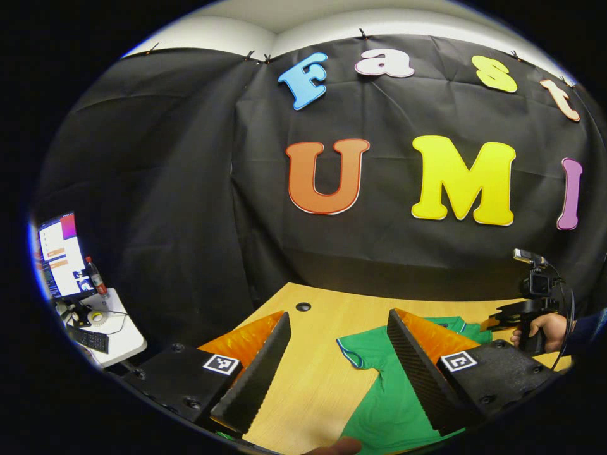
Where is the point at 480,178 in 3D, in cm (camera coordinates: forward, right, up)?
(38.6, 48.2, 16.4)

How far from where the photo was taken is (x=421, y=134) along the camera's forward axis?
458mm

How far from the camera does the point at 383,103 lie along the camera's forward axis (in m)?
0.500

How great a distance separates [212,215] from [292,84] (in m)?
0.689

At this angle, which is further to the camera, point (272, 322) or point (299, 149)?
point (299, 149)

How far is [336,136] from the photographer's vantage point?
60.2 cm

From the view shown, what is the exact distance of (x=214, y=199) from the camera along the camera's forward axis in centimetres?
75.5

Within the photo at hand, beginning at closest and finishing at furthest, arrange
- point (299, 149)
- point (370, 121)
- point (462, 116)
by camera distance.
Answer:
point (462, 116)
point (370, 121)
point (299, 149)

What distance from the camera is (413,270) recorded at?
21.38 inches

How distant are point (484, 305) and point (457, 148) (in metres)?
0.597

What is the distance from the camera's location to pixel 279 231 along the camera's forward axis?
74.5cm

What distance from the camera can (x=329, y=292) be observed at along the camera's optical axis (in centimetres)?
70.3

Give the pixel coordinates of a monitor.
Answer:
(59, 256)

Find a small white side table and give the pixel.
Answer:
[112, 328]

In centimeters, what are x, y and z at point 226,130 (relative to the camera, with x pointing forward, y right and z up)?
(73.4, -35.3, 46.3)

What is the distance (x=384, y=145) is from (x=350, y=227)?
0.315 meters

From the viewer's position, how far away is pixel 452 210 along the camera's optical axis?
1.494 ft

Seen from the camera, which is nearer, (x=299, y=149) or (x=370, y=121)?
(x=370, y=121)

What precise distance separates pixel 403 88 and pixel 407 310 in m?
0.829
